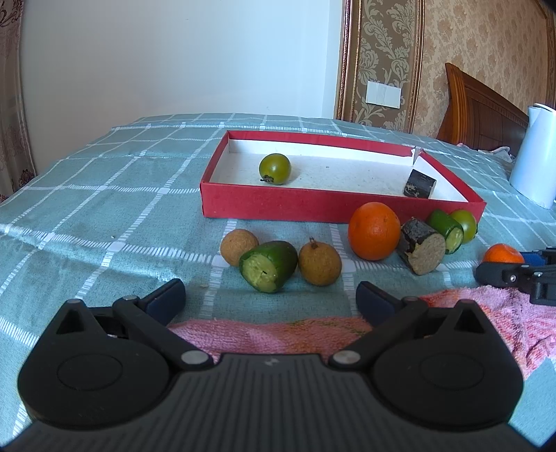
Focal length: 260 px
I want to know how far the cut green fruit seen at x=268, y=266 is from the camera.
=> Approx. 145 millimeters.
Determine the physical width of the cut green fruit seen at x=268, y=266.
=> Approx. 36 millimeters.
